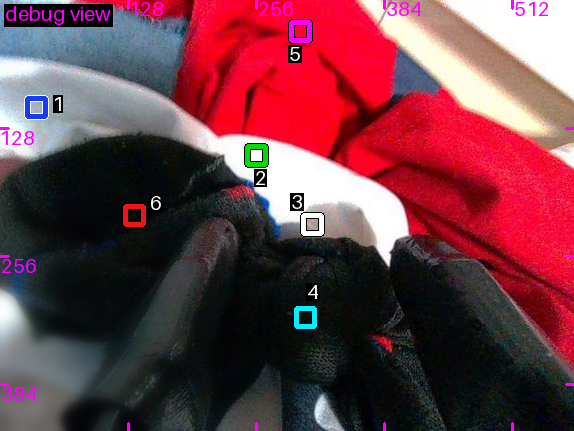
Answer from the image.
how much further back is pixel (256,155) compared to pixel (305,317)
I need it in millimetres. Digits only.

44

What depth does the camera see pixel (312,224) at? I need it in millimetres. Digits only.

137

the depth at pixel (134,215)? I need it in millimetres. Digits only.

106

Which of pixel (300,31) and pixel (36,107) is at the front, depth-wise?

pixel (36,107)

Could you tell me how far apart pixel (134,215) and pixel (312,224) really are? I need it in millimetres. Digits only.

62

